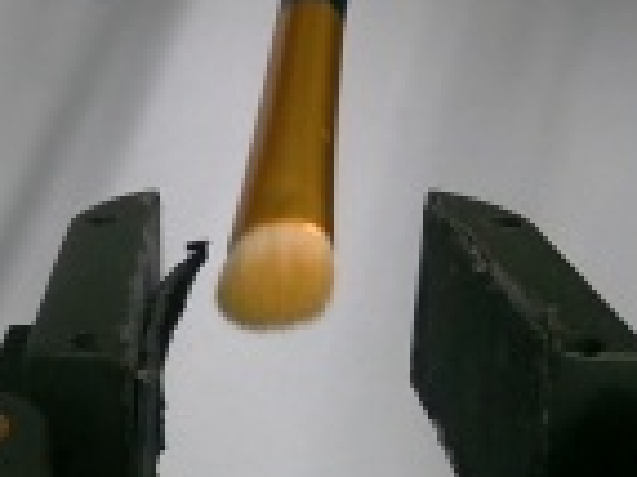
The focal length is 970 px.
The camera is separated from pixel (126, 20) by 11 inches.
The camera is separated from pixel (536, 60) by 12 inches.
The camera is separated from pixel (608, 372) by 3 inches.
